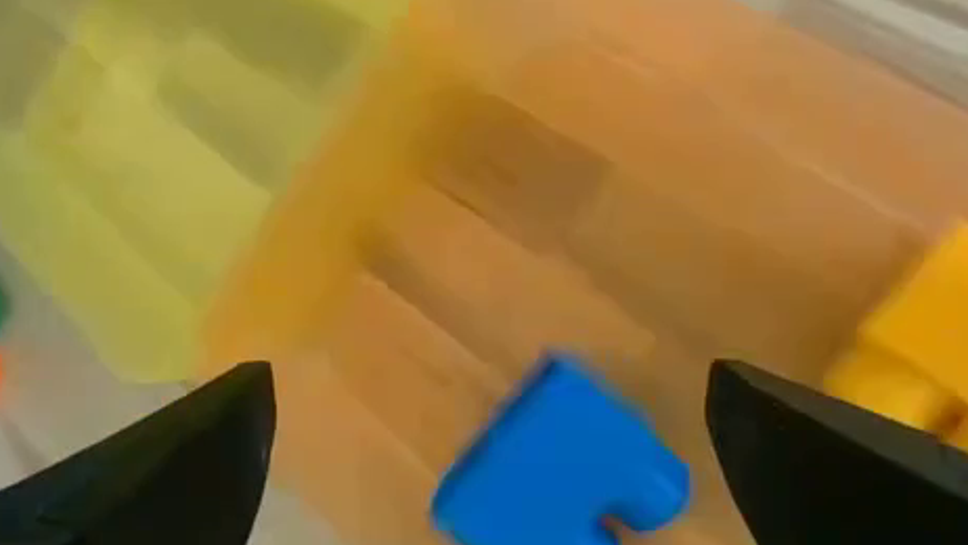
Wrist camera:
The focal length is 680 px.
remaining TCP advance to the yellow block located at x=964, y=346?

2.3 inches

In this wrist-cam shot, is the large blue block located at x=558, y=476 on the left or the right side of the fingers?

right

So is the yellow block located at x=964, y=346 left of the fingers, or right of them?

right

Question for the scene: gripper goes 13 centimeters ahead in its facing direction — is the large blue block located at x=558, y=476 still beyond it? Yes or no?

no

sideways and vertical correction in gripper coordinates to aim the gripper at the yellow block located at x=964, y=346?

right by 4.8 inches; down by 0.9 inches

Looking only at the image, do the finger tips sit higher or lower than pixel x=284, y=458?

higher

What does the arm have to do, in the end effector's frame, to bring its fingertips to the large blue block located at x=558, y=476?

right by 1.0 inches; down by 2.8 inches; forward by 2.8 inches

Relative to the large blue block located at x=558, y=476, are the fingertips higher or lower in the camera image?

higher

